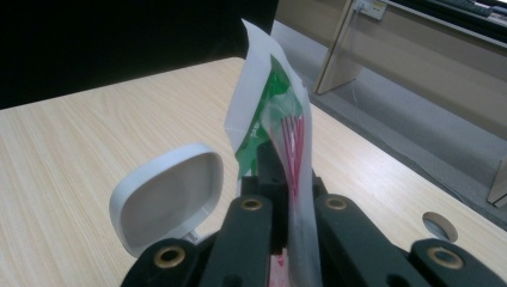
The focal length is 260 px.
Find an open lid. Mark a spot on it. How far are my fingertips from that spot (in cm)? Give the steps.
Where the fingertips would meet: pixel (273, 158), depth ~ 11.2 cm
Open lid: pixel (170, 197), depth ~ 16.3 cm
Forward = object depth - fingertip depth = 16.3 - 11.2 = 5.1 cm
Right of the fingertips ~ -6.1 cm
Down from the fingertips ~ 2.8 cm
Straight-line distance = sqrt(forward**2 + right**2 + down**2) = sqrt(5.1**2 + (-6.1)**2 + 2.8**2) = 8.4 cm
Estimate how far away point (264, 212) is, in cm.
6.7
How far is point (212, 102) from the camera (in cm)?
49.6
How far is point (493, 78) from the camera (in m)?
1.256
